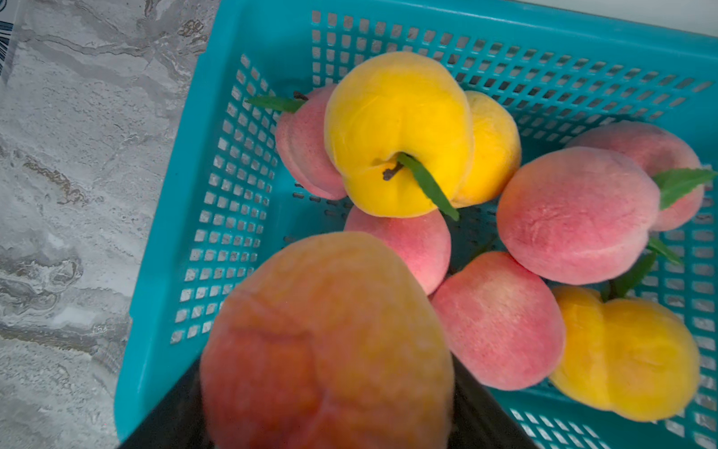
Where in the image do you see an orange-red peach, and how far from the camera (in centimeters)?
(324,362), 6.7 centimeters

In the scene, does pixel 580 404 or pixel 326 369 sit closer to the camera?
pixel 326 369

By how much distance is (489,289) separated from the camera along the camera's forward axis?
19.0 cm

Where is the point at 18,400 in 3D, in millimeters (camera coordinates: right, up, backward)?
(-275, -133, -228)

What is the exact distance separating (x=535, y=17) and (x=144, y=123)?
30.9 centimetres

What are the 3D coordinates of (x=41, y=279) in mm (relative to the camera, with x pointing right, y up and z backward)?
(-272, -44, -235)

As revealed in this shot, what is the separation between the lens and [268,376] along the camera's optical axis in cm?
6.7

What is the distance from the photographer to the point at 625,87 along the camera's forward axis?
20.5 cm

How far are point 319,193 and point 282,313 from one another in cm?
15.7

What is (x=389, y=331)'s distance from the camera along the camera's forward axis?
0.074 metres

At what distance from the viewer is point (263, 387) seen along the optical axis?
0.067 meters

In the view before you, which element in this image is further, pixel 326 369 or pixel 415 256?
pixel 415 256

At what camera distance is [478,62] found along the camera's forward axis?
200 mm

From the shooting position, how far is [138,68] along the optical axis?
0.837 ft

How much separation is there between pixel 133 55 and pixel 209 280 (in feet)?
0.761

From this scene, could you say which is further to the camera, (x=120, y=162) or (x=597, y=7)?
(x=120, y=162)

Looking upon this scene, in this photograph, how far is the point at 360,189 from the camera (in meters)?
0.153

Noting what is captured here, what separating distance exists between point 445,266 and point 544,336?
6.1 cm
